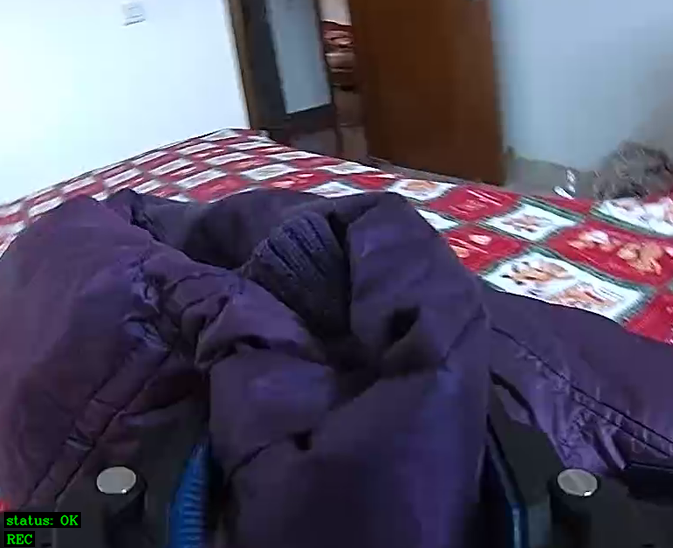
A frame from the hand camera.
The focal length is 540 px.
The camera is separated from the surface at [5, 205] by 1.16 m.
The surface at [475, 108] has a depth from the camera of 2.30 m.
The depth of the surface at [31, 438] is 0.12 m.
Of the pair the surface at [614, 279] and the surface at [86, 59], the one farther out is the surface at [86, 59].
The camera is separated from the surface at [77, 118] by 1.96 m.
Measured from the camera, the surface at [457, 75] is 2.30 m away.
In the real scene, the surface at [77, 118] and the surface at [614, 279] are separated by 2.11 m, point to point.
